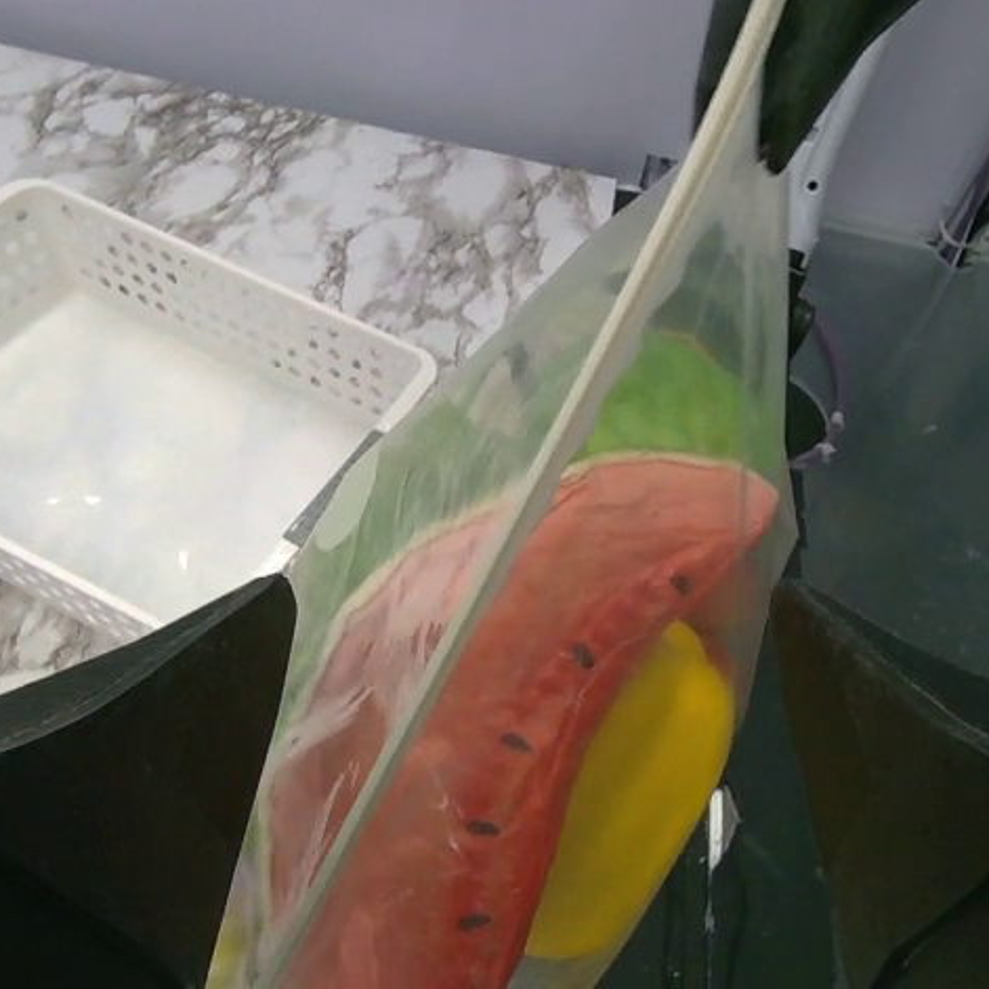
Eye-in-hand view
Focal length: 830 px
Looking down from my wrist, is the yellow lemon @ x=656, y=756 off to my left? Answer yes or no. no
